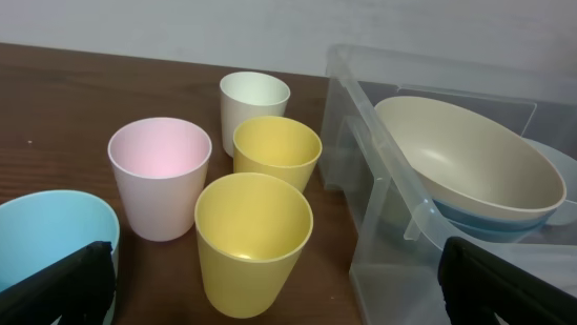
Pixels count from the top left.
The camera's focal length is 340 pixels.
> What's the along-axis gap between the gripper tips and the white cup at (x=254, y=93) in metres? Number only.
0.301
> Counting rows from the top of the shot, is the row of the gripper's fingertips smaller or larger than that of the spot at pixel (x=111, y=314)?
smaller
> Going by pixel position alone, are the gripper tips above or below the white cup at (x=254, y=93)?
below
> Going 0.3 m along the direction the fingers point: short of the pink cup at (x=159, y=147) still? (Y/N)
N
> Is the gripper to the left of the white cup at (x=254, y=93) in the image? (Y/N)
N
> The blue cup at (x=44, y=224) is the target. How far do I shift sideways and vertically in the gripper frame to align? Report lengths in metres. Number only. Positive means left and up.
[0.139, -0.068]
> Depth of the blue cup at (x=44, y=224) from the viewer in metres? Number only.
0.208
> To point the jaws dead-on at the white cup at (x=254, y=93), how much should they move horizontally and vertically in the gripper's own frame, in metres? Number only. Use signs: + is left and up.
[0.018, -0.055]
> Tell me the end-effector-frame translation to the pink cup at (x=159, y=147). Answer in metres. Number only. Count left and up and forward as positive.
[0.096, -0.066, 0.189]
